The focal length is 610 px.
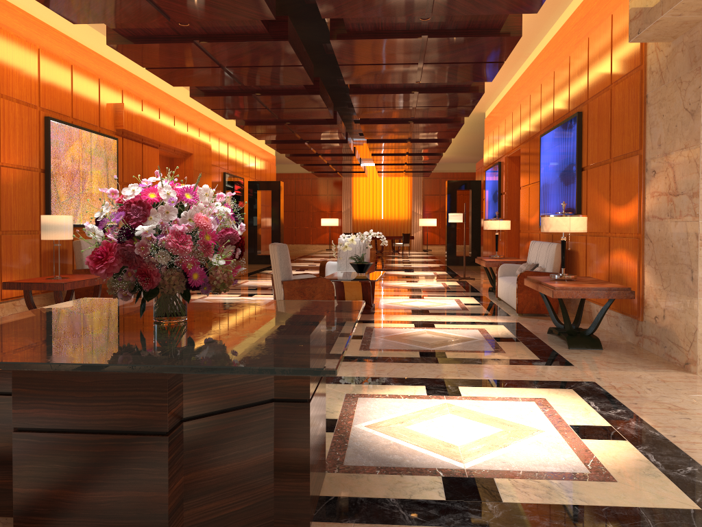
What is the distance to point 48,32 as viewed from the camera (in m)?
8.09

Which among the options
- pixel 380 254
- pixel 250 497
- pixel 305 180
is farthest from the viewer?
pixel 305 180

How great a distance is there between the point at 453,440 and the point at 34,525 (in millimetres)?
2059

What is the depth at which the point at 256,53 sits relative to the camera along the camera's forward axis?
296 inches

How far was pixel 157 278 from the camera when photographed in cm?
239

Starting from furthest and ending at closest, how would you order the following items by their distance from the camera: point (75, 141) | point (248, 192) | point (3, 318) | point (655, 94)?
point (248, 192)
point (75, 141)
point (655, 94)
point (3, 318)

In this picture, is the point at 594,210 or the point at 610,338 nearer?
the point at 610,338

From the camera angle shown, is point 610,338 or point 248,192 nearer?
point 610,338

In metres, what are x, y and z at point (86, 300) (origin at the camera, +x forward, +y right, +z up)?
(3.33, -1.45, -0.33)

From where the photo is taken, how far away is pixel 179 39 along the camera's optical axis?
709 cm

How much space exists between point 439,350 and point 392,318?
1.95m

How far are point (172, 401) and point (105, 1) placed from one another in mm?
5029

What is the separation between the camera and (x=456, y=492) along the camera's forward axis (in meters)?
2.64

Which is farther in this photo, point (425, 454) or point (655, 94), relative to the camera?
point (655, 94)

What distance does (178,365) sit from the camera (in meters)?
1.78

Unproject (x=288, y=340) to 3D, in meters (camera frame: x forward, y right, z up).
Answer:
(2.17, -0.22, -0.36)

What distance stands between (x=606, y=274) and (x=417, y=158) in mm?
12865

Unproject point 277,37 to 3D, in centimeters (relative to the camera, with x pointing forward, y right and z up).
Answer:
(700, -85, 232)

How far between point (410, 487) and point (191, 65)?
268 inches

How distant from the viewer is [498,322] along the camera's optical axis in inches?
287

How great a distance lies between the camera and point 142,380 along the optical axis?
194 centimetres

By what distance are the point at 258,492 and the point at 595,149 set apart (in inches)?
239

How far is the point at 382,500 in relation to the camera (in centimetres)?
256
